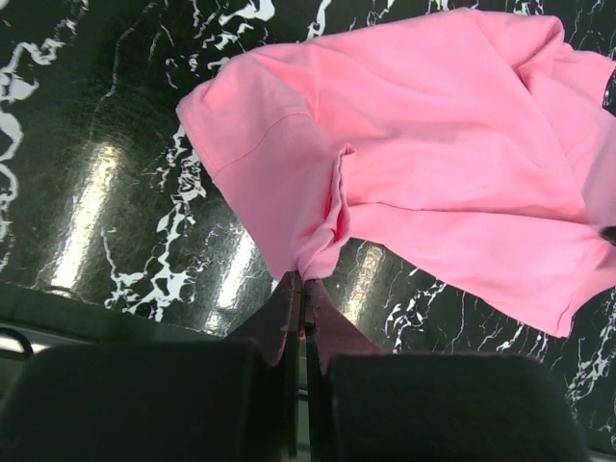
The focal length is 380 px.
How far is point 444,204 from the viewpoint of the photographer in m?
0.392

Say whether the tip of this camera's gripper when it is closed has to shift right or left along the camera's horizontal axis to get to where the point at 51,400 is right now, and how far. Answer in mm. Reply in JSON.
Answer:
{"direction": "left", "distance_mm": 20}

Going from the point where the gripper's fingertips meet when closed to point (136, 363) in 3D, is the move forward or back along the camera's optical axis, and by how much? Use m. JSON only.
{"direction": "back", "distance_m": 0.115}

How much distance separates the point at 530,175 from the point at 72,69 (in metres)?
0.451

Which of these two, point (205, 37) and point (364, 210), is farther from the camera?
point (364, 210)

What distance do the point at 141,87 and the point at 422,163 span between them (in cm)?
25.7

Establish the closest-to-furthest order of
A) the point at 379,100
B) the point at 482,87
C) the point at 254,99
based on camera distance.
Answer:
1. the point at 254,99
2. the point at 379,100
3. the point at 482,87

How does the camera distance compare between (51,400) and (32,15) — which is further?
(32,15)

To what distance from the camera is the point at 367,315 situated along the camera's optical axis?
0.397 meters

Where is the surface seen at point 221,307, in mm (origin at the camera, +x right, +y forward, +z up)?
(-81, 346, -67)

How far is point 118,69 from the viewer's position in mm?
289

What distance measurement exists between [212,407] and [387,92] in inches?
13.90

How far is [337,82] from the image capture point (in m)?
0.334

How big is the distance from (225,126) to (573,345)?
0.543 metres

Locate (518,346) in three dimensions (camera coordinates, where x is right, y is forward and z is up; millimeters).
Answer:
(270, 481, -145)

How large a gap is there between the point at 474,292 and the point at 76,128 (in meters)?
0.425

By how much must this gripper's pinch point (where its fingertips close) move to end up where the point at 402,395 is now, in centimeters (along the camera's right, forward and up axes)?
(1.1, -11.2, 0.3)

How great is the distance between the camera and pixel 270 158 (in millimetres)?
238

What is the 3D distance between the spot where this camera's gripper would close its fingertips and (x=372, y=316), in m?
0.268

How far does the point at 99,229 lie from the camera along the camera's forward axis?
302 millimetres

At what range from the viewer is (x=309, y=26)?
0.332 m

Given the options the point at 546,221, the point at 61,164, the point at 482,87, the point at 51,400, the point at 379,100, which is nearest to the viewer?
the point at 51,400

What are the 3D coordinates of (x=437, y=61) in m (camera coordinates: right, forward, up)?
(0.124, 0.361, 0.168)

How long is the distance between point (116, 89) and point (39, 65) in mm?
52

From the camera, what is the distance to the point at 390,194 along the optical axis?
365 millimetres

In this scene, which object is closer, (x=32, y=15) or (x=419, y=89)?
(x=32, y=15)

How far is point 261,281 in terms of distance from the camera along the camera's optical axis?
1.161 feet
